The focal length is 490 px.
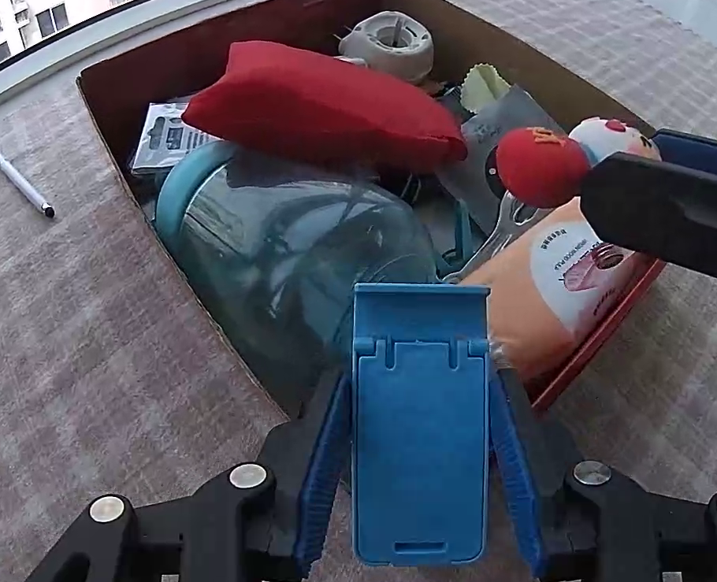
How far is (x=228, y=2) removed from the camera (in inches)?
18.60

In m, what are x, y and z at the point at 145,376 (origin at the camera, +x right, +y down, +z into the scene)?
(-0.114, 0.046, 0.238)

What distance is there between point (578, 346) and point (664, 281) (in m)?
0.17

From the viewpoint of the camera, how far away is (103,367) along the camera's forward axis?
0.781 feet

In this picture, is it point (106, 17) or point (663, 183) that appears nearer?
point (663, 183)

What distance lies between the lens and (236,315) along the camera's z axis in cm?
15.2

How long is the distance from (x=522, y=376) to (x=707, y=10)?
100.7 centimetres

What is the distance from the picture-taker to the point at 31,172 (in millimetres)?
318

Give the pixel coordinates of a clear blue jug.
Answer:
(289, 242)

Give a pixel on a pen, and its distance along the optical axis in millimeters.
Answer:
(24, 185), 299 millimeters

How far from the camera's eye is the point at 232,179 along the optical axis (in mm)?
173

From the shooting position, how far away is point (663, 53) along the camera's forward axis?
0.48m

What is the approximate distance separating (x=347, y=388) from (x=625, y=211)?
0.248 ft

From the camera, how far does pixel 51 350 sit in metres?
0.24

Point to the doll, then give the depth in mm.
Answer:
[540, 167], 91 mm

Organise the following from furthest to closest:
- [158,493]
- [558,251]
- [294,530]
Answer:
[158,493] → [558,251] → [294,530]

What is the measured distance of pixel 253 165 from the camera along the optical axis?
0.18m

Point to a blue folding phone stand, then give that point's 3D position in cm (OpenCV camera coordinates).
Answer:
(417,431), at (1.4, 3.4, 11.4)

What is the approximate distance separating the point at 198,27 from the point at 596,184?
289mm

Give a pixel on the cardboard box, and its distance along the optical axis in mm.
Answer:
(240,30), 295 mm

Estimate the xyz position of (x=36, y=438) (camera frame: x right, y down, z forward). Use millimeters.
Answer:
(-177, 82, 212)

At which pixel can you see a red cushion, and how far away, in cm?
(326, 108), 18.0 cm

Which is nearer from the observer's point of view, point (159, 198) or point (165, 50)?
point (159, 198)
